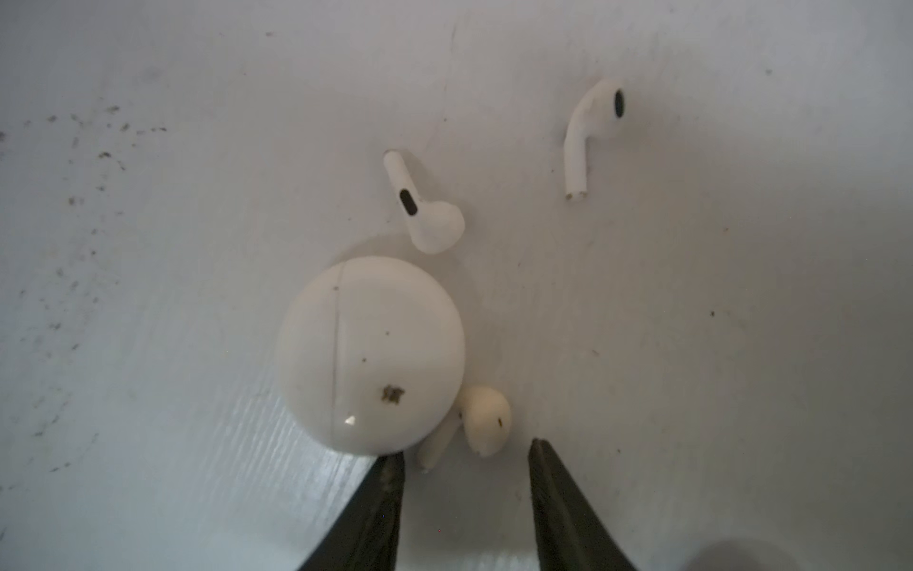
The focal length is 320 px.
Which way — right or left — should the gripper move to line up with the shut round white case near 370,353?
Left.
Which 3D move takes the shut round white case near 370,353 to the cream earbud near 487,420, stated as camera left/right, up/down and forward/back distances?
Right: 30 mm / down: 22 mm / forward: 14 mm.
